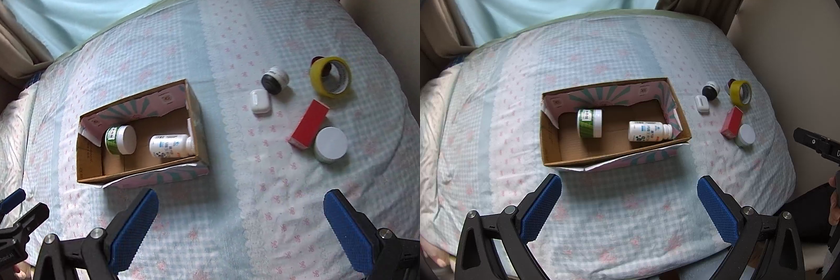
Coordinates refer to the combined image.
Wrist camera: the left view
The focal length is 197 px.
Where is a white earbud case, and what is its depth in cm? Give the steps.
Location: (259, 102)
Endpoints: (250, 102), (270, 101)
Size in pixels = √((270 - 250)² + (102 - 101)²) = 20 px
Real size ≈ 4.4 cm
Distance = focal length × real size / size in pixels = 197 × 4.4 / 20 = 43.3 cm
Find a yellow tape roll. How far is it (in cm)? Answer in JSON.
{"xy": [331, 76], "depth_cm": 44.6}
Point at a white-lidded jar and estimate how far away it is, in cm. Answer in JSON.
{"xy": [330, 144], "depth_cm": 36.1}
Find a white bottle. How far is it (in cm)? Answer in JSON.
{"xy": [170, 145], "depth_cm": 38.8}
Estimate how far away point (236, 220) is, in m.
0.37
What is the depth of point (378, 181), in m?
0.35
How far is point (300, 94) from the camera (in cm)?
44.4
